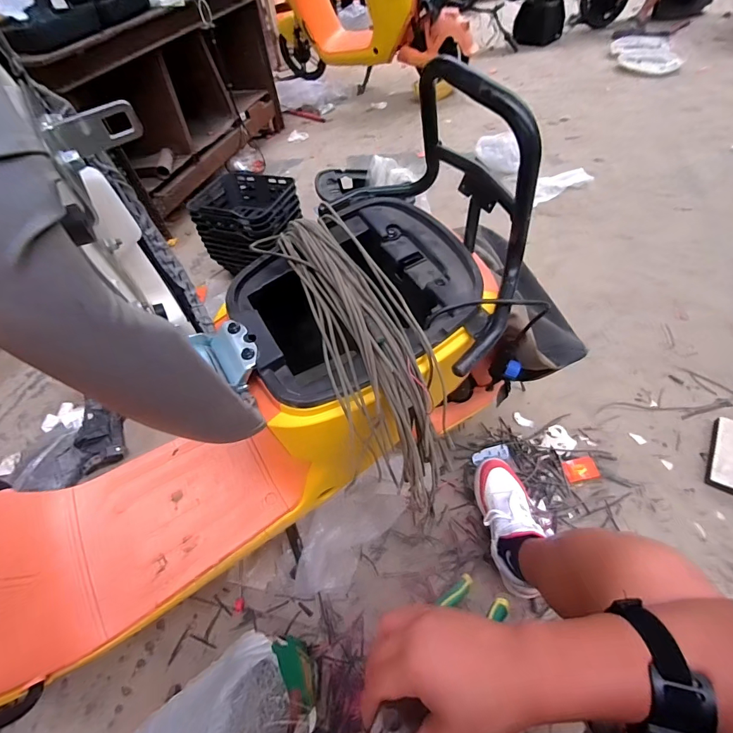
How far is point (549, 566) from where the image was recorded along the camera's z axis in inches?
20.36

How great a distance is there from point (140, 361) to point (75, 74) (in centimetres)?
156.4

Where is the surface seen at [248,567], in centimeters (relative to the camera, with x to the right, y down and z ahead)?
(-27.0, 45.8, 85.7)

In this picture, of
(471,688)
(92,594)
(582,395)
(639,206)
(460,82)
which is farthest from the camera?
(639,206)

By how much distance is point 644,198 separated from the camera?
1599mm

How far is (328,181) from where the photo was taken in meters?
1.224

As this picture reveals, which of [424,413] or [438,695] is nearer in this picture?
[438,695]

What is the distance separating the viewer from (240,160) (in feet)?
6.805

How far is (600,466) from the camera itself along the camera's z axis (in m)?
0.923

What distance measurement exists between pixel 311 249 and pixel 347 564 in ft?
2.247

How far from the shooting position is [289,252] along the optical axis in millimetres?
487

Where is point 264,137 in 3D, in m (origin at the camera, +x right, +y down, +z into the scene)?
(-0.643, -1.431, 2.366)

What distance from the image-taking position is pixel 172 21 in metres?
1.532

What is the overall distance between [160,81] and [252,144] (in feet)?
2.205

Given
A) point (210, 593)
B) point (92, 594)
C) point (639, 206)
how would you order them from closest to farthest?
point (92, 594), point (210, 593), point (639, 206)

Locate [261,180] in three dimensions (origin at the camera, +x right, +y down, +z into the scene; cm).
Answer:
(-40.1, -70.3, 143.2)

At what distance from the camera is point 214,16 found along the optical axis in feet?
5.452

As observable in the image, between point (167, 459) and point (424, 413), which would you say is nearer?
point (424, 413)

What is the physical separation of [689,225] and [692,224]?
0.72 inches

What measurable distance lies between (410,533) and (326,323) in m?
0.625

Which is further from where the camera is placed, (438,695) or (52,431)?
(52,431)

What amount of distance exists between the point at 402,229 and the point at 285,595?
0.772 meters

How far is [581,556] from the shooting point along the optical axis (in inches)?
16.87
